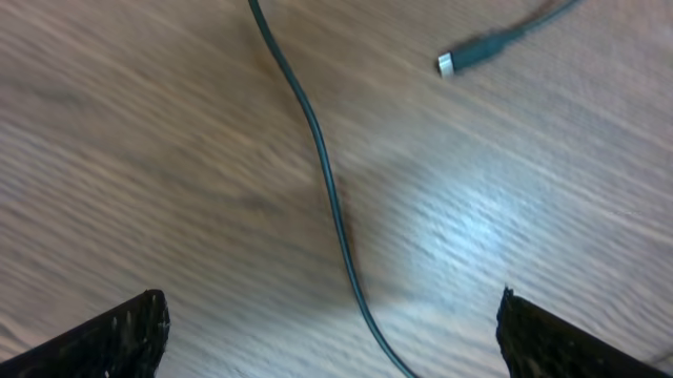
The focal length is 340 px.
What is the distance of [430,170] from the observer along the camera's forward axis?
17.8 centimetres

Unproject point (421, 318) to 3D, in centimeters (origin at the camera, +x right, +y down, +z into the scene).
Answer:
(4.4, 6.9, 18.1)

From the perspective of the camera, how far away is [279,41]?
0.175 m

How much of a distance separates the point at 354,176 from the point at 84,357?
0.133 m

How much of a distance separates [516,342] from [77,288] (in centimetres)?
20.7

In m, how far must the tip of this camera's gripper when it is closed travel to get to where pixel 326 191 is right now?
0.089

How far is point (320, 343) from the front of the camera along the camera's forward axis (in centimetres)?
18.1

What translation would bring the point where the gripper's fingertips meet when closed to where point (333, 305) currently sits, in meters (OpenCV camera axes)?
(-0.001, 0.027, 0.085)

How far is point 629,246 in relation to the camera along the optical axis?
0.590 ft

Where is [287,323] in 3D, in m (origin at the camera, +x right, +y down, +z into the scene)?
(-0.027, 0.071, 0.181)

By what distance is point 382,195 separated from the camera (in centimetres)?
17.8

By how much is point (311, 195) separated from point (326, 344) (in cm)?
8.0

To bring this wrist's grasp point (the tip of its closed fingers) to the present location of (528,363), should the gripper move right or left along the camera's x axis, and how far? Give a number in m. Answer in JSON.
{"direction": "right", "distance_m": 0.047}

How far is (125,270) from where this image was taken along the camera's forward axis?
0.589ft

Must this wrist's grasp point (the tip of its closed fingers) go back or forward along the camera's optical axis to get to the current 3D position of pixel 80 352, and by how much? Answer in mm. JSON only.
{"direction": "back", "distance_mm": 32}

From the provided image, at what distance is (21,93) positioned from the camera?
0.176 metres

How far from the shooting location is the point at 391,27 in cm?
17.5

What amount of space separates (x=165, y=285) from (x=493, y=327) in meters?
0.176

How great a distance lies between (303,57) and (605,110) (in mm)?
160

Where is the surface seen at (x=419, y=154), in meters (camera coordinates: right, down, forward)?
(0.042, -0.018, 0.177)

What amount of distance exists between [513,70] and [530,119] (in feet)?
0.087

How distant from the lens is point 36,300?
18.0cm
